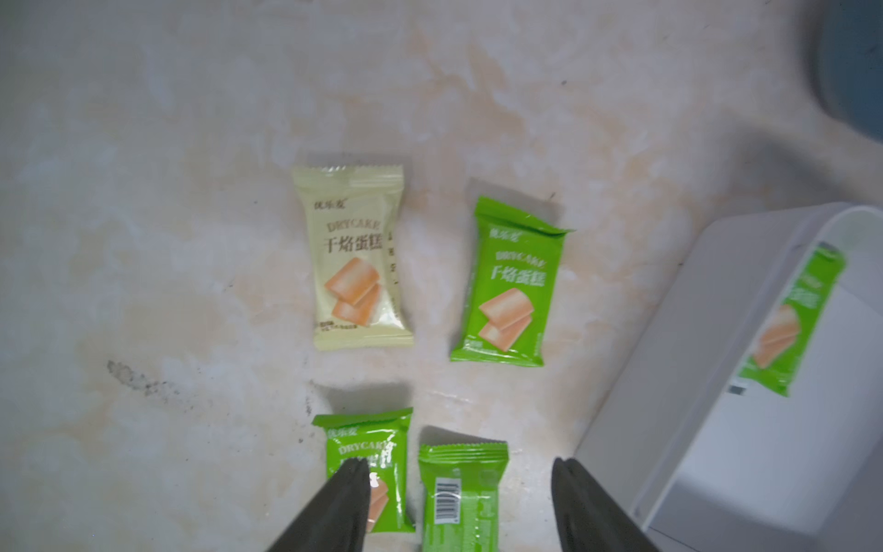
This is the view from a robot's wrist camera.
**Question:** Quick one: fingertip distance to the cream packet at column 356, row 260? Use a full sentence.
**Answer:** The distance from the fingertips to the cream packet at column 356, row 260 is 10.0 cm.

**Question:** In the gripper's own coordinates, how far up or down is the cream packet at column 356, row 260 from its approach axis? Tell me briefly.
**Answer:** Move 2.8 cm up.

